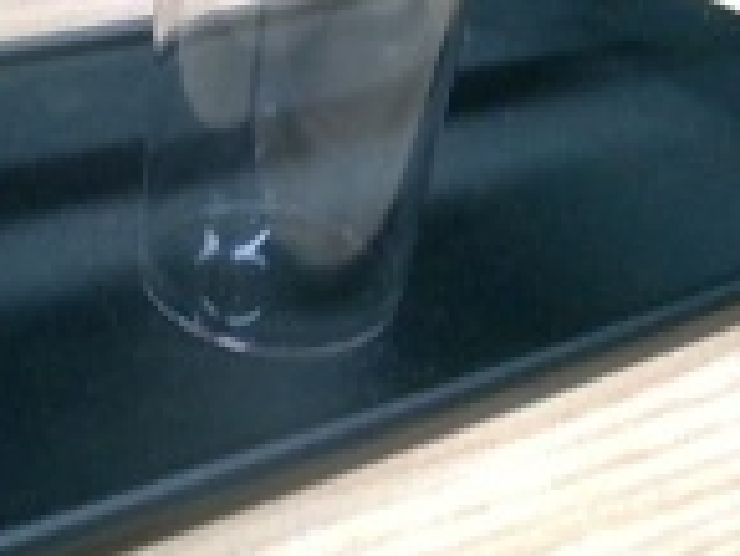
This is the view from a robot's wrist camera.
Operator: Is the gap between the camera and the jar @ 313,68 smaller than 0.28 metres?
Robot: Yep
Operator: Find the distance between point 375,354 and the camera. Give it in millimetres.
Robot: 255 millimetres
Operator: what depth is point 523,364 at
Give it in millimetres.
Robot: 251 millimetres
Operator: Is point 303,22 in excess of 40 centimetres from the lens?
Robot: Nope
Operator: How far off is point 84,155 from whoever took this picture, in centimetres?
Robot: 30.5 centimetres
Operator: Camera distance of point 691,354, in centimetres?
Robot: 29.3 centimetres
